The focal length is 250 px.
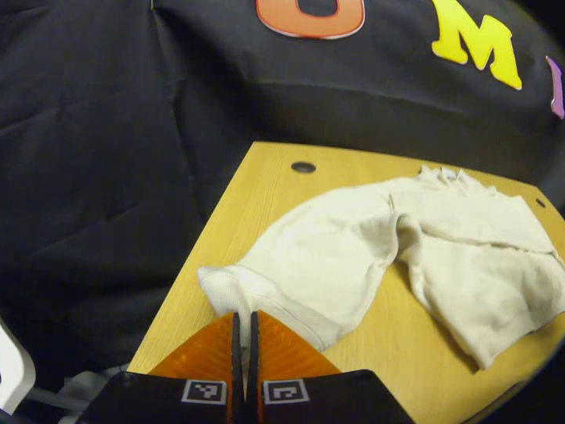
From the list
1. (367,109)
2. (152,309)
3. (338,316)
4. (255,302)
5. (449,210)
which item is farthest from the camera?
(152,309)

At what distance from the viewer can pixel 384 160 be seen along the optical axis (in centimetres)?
57.4

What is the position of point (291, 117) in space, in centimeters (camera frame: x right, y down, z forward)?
(3.0, -27.4, 59.8)

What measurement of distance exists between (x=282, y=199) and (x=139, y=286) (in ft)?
2.049

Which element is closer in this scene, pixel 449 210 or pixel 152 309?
pixel 449 210

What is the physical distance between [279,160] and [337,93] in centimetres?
24.6

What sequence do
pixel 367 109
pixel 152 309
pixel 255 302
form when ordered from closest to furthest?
1. pixel 255 302
2. pixel 367 109
3. pixel 152 309

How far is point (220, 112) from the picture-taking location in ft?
1.979

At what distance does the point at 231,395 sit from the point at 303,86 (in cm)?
63.7

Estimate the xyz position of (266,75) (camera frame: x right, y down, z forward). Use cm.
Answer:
(-2.7, -38.0, 52.6)

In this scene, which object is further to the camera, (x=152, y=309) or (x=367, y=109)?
(x=152, y=309)

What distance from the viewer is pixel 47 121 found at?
0.307m

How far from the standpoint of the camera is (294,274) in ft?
0.854

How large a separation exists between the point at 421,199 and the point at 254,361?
42.2cm

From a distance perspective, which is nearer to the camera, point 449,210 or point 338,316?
point 338,316

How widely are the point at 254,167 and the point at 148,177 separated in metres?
0.313

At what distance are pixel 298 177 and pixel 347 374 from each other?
424mm

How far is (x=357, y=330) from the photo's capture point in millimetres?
214

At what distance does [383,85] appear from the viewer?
0.500m

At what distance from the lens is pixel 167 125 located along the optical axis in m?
0.568

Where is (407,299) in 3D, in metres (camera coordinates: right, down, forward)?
(0.145, 0.111, 0.243)

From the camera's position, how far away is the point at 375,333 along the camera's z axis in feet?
0.690

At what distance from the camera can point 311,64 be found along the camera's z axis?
497 millimetres
